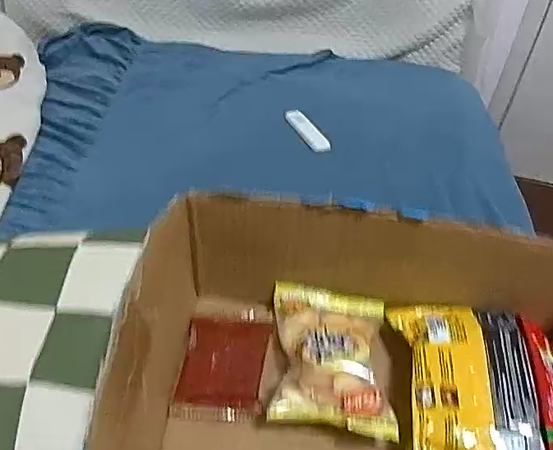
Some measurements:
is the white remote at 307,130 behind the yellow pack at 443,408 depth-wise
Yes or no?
Yes
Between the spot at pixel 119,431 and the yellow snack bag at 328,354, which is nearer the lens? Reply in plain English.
It looks like the spot at pixel 119,431 is nearer.
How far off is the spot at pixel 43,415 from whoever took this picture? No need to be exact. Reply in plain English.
I'd estimate 0.32 metres.
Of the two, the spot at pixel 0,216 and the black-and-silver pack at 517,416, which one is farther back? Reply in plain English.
the spot at pixel 0,216
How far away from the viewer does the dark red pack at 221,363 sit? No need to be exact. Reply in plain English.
Looks like 0.35 metres.
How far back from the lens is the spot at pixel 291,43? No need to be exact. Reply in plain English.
Its depth is about 1.53 metres.
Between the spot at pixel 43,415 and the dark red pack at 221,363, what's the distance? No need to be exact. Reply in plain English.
The distance is about 0.14 metres.
